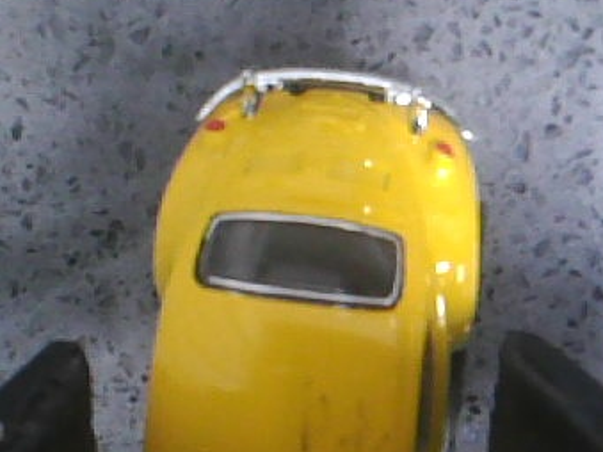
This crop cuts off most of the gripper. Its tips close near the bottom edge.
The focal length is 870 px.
Measured from the fingertips, the yellow beetle at <315, 266> is 1 inch away.
